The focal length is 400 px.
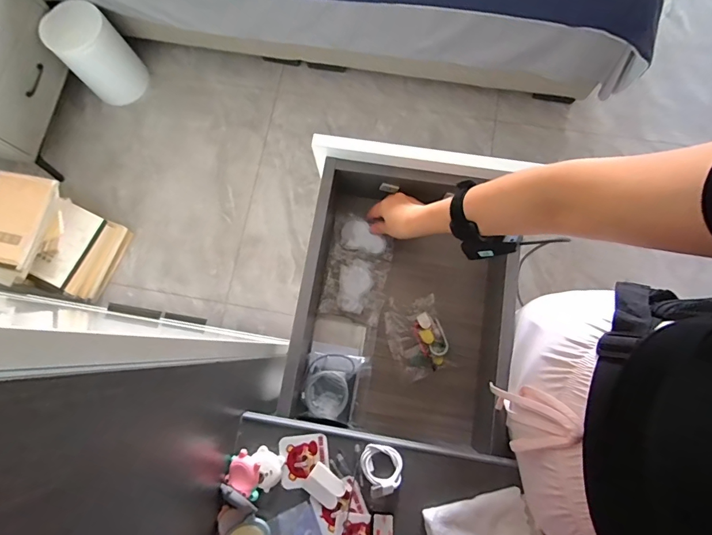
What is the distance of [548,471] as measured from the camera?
0.362 m

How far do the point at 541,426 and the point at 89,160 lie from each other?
1410mm

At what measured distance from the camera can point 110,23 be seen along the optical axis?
3.674 ft

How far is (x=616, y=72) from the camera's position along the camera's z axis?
1001 millimetres

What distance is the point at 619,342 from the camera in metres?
0.357

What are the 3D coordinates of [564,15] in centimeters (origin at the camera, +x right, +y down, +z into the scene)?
(48.2, -58.3, 91.6)

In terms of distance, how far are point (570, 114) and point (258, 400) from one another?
3.935ft

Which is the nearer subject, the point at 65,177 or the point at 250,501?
the point at 250,501

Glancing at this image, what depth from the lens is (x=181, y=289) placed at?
1.209 metres

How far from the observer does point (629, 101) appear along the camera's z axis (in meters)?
1.166

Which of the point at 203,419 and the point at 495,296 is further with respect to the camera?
the point at 495,296

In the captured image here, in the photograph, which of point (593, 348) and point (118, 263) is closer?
point (593, 348)

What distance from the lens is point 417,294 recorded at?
24.75 inches

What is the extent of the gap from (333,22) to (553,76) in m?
0.622

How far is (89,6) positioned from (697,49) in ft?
5.570

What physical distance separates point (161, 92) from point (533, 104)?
119.2cm

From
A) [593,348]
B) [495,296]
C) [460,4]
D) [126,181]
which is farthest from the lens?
[126,181]

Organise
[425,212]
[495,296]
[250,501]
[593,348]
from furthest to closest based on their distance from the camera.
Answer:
[495,296] > [425,212] > [250,501] > [593,348]

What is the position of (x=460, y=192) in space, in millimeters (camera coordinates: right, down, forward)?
(123, -88, 465)

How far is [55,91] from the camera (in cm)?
112.7

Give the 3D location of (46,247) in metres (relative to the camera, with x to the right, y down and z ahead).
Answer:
(-0.854, -0.055, 1.092)

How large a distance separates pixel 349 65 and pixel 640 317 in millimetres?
1152

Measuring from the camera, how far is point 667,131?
116.0 centimetres
